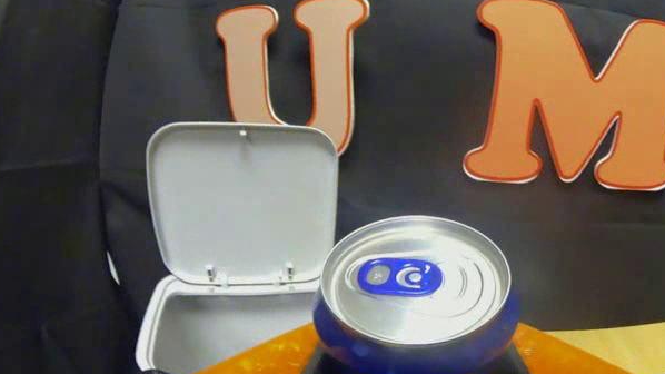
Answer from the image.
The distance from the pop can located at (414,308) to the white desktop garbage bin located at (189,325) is 0.431 m.
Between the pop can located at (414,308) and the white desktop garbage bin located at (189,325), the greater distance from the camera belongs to the white desktop garbage bin.
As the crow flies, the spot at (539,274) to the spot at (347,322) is 0.636 m.
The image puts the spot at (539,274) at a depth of 0.579 m.
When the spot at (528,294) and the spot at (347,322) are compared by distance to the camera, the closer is the spot at (347,322).
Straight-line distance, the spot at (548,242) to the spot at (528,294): 0.138 m.
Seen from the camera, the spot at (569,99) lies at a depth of 0.452 m.
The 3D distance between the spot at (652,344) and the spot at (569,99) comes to 0.653 m.
